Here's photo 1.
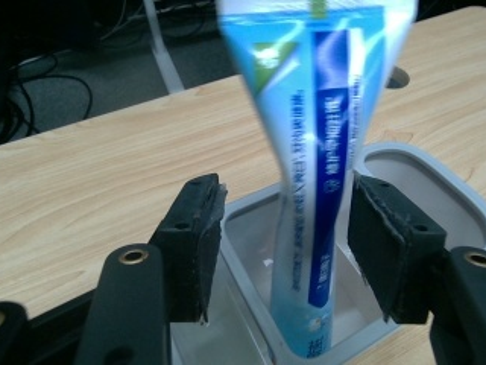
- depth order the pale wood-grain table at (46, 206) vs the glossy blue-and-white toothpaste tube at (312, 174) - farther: the pale wood-grain table
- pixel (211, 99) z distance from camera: 14.8 in
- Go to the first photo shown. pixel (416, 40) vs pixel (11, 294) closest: pixel (11, 294)
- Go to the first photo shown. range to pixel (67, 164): 12.7 in
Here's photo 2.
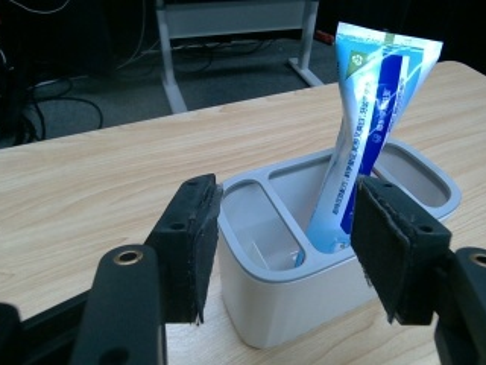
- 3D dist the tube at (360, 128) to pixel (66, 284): 10.1 in
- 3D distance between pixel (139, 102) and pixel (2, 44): 24.1 in
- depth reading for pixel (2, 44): 58.0 in
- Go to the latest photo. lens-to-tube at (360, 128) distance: 7.2 in
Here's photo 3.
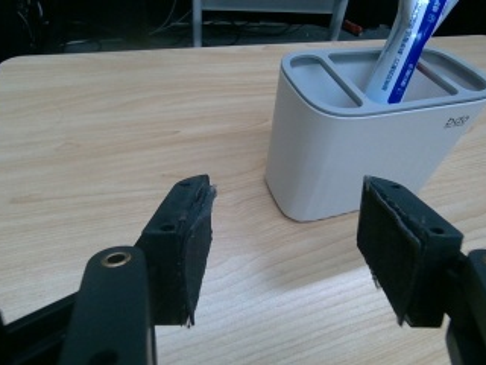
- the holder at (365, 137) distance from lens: 8.1 in
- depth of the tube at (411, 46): 8.4 in
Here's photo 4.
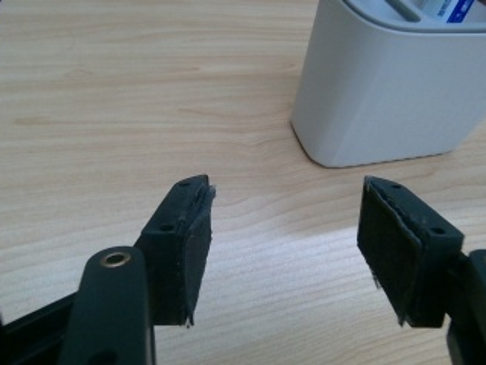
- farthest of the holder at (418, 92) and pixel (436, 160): pixel (436, 160)
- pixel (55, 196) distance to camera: 8.2 in
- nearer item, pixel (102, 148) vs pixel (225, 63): pixel (102, 148)
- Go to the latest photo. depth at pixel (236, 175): 9.3 in
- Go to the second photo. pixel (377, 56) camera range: 7.0 in
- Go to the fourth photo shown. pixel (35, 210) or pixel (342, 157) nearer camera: pixel (35, 210)
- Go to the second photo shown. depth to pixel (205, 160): 15.1 in
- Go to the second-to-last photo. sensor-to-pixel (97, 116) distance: 13.5 in
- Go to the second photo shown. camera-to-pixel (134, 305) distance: 2.2 in
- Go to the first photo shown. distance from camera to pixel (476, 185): 11.4 in
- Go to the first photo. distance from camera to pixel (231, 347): 8.4 in
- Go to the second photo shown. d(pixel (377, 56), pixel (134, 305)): 7.0 in
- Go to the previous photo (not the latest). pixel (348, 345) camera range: 8.3 in
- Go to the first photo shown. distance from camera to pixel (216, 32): 67.4 in
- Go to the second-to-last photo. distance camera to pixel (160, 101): 14.5 in
